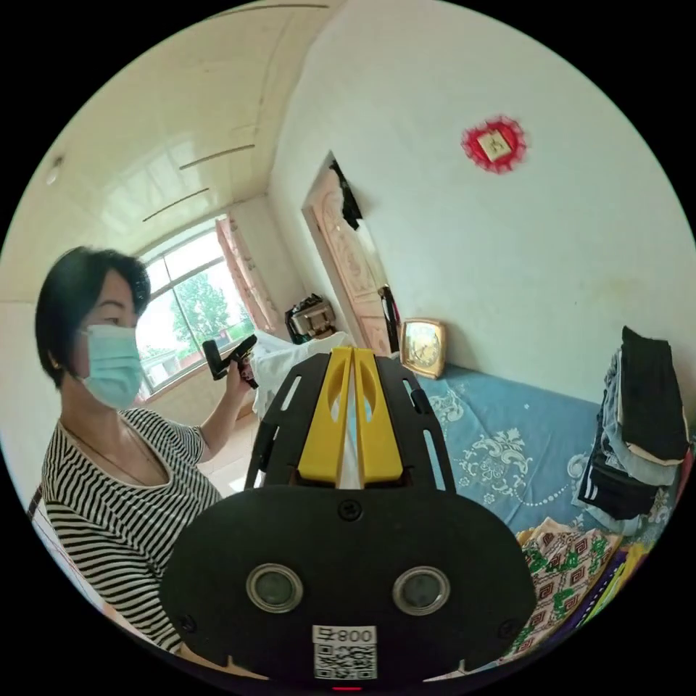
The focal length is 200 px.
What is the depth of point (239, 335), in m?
3.473
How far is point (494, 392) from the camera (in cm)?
93.7
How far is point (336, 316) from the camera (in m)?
2.985
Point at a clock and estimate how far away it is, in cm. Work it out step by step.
Position in the image: (424, 346)
Endpoints: (423, 319), (423, 375)
Apparent size = 375 − 319 = 56 px
True size ≈ 40.2 cm
Distance = focal length × true size ÷ apparent size = 200 × 40.2 ÷ 56 = 143.6 cm
